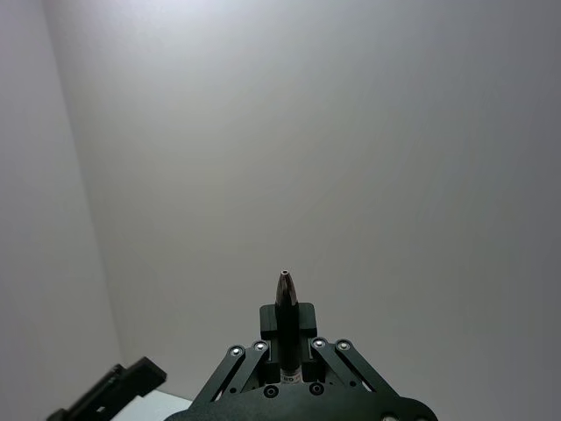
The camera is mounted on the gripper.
1. Nearer to camera: the spot at x=431, y=42, or the spot at x=117, y=162?
the spot at x=431, y=42
2. I'm trying to tell which is farther from the camera, the spot at x=336, y=53 or the spot at x=179, y=191.
the spot at x=179, y=191
3. How far is the spot at x=178, y=395 from me, looking through this camera? A rough figure will do.
around 76 cm
4. How far away from the viewer does the spot at x=514, y=174 sit? A rough figure will do.
around 36 cm
5. Find the distance between the spot at x=117, y=196 and the camera. A rough figure will do.
around 75 cm
